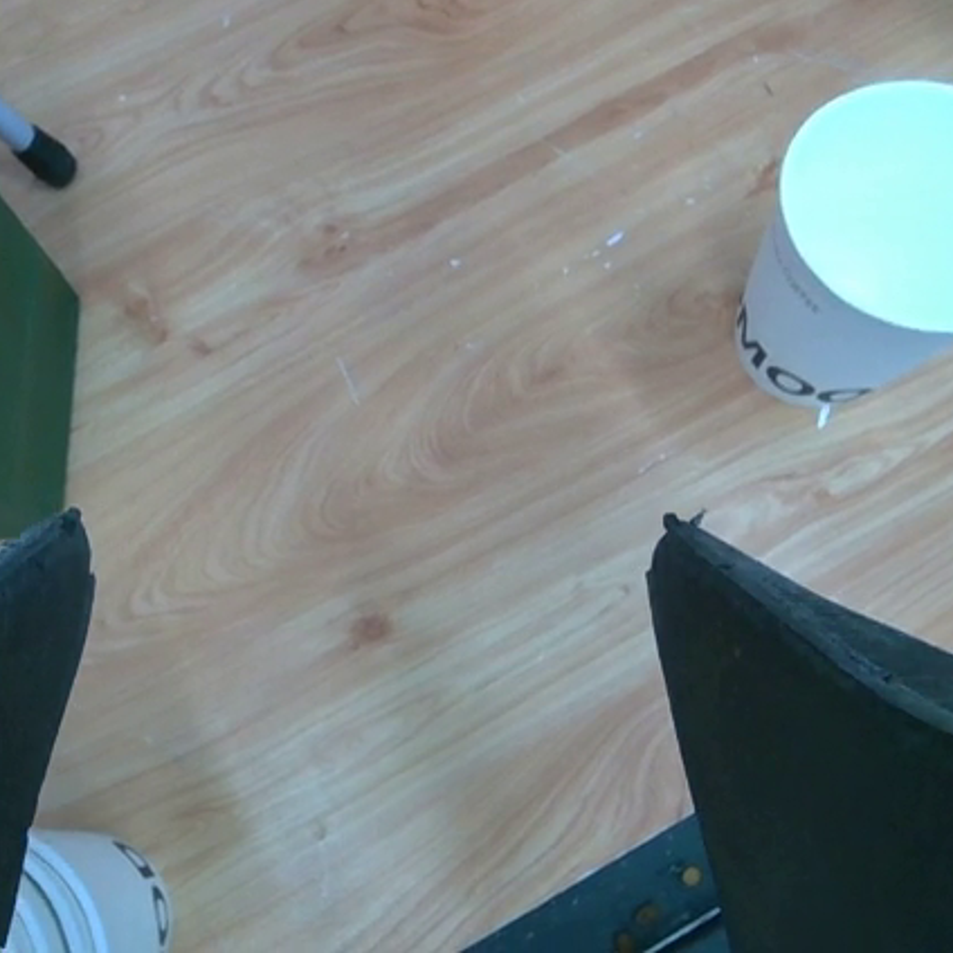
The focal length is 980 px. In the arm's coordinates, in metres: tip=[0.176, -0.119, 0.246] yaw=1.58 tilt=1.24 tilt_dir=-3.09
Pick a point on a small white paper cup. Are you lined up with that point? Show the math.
Small white paper cup: at (920, 239)
Where the gripper would land if it went straight down: (431, 677)
Gap right in the image ≈ 0.158 m
Gap up in the image ≈ 0.124 m
Image right, in the arm's axes = (cos(yaw), sin(yaw)) = (cos(1.58), sin(1.58)) = (-0.009, 1.000)
Image up, in the arm's axes = (-sin(yaw), cos(yaw)) = (-1.000, -0.009)
Move = gap right × image right + gap up × image up = 0.158 × (-0.009, 1.000) + 0.124 × (-1.000, -0.009) = (-0.125, 0.157) m
Goal = tip + move = (0.176, -0.119) + (-0.125, 0.157) = (0.051, 0.038) m
Length of the move = √((-0.125)² + 0.157²) = 0.201 m
Lined up (within 0.02 m)? 0.201 ≥ 0.02, so no
